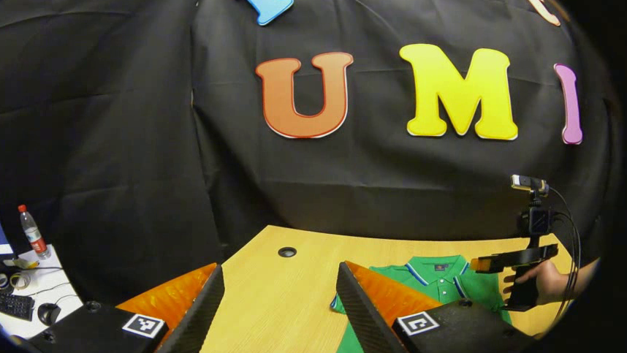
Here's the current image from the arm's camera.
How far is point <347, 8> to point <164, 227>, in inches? Around 40.2 inches
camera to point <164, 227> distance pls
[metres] Around 0.662 metres
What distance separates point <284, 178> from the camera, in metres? Around 0.736 metres
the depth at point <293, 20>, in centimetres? Around 60.4 centimetres
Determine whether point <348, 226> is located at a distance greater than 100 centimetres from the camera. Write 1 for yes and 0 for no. 0
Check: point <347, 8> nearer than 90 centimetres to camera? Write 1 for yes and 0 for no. 1
